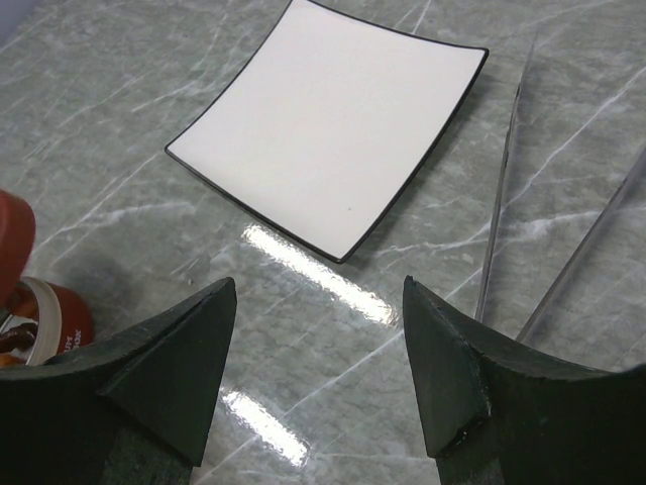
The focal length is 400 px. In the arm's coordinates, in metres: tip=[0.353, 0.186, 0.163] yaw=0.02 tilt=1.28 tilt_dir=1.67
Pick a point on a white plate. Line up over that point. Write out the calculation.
White plate: pixel (321, 130)
Going straight down, the gripper lands at: (380, 346)
Error right in the picture ~ -0.040 m
Error up in the picture ~ 0.183 m
Picture right, in the arm's axes = (cos(yaw), sin(yaw)) = (cos(0.02), sin(0.02)) = (1.000, 0.020)
Picture up, in the arm's axes = (-sin(yaw), cos(yaw)) = (-0.020, 1.000)
Move = error right * picture right + error up * picture up = -0.040 * (1.000, 0.020) + 0.183 * (-0.020, 1.000) = (-0.044, 0.182) m
Goal = tip + move = (0.353, 0.186) + (-0.044, 0.182) = (0.309, 0.368) m
Distance to move = sqrt((-0.044)**2 + 0.182**2) = 0.187 m
Lined up before moving (within 0.02 m)? 0.187 >= 0.02, so no
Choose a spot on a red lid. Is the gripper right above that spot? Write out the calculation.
Red lid: pixel (16, 214)
Going straight down, the gripper lands at: (380, 346)
Error right in the picture ~ -0.234 m
Error up in the picture ~ 0.082 m
Picture right, in the arm's axes = (cos(yaw), sin(yaw)) = (cos(0.02), sin(0.02)) = (1.000, 0.020)
Picture up, in the arm's axes = (-sin(yaw), cos(yaw)) = (-0.020, 1.000)
Move = error right * picture right + error up * picture up = -0.234 * (1.000, 0.020) + 0.082 * (-0.020, 1.000) = (-0.236, 0.077) m
Goal = tip + move = (0.353, 0.186) + (-0.236, 0.077) = (0.117, 0.263) m
Distance to move = sqrt((-0.236)**2 + 0.077**2) = 0.248 m
Lined up (within 0.02 m)? 0.248 >= 0.02, so no
